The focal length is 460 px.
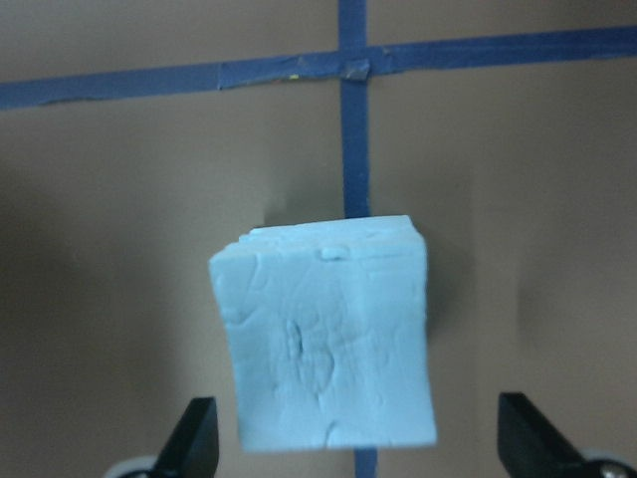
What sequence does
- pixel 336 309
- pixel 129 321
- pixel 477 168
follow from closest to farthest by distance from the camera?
pixel 336 309 < pixel 477 168 < pixel 129 321

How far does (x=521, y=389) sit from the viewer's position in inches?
7.32

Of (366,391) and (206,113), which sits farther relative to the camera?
(206,113)

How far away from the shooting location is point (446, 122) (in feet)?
0.555

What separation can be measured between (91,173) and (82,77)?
1.46 inches

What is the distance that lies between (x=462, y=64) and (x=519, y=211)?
0.189ft

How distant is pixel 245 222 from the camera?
7.21 inches

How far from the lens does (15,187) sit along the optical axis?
0.190 m

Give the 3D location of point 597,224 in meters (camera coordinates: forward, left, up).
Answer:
(0.171, -0.102, 0.005)

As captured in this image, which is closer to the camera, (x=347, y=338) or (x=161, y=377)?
(x=347, y=338)

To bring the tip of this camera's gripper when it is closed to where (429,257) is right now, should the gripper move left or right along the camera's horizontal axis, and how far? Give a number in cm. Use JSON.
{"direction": "right", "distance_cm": 3.0}

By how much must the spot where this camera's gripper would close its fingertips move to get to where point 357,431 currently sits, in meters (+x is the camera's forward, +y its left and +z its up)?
(-0.028, 0.001, 0.003)

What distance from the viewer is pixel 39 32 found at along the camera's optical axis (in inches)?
6.95

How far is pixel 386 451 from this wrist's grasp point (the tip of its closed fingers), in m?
0.052

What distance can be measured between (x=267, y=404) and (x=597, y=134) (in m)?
0.146

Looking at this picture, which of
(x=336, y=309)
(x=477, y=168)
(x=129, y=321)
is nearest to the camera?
(x=336, y=309)

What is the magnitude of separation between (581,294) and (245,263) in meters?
0.131

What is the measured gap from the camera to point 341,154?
17.5 cm

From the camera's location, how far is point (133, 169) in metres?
0.183

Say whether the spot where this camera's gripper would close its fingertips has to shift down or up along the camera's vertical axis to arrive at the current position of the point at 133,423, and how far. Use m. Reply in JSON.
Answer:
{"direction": "down", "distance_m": 0.025}

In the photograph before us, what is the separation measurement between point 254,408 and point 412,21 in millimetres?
139

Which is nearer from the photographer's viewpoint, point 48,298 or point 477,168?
point 477,168

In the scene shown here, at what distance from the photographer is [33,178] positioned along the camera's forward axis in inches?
7.40

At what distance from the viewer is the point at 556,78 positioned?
163 millimetres

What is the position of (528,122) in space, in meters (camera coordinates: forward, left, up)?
(0.166, -0.075, 0.042)

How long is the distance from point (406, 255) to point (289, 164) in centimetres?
7.3

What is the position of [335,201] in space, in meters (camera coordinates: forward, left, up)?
(0.178, -0.006, 0.014)
